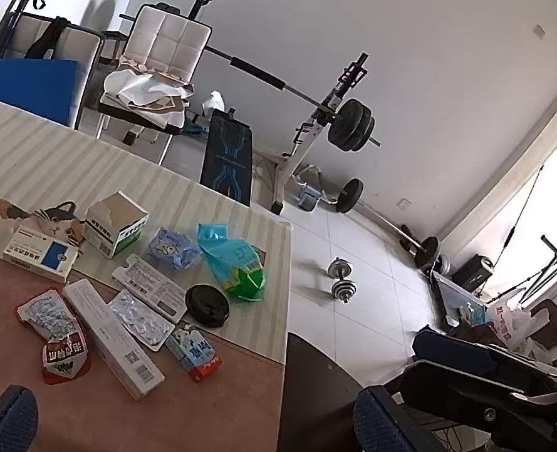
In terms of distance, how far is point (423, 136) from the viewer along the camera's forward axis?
2.805 m

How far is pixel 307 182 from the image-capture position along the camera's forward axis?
2956 millimetres

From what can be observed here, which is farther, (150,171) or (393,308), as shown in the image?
(393,308)

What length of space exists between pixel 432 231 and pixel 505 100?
54.00 inches

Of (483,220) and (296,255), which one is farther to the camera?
(483,220)

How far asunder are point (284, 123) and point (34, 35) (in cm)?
190.3

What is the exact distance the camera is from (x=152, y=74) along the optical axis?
1791 millimetres

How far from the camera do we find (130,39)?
177.4 centimetres

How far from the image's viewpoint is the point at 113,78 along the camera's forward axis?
5.487 feet

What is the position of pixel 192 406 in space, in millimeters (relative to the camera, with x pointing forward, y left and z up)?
(538, 127, -280)

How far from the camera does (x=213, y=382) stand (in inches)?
23.25

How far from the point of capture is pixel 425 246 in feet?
10.870

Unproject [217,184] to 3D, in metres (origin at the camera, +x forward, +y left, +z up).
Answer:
(2.116, 0.332, 0.233)

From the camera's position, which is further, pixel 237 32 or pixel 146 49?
pixel 237 32

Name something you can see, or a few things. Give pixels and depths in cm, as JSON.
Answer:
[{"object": "long white box", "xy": [113, 340], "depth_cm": 50.7}, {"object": "table", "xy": [79, 415], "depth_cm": 43.0}, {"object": "red wrapper", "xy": [60, 346], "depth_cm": 45.5}]

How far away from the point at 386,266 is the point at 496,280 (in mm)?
1527

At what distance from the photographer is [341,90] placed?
2.335m

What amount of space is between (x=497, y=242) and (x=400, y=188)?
45.98 inches
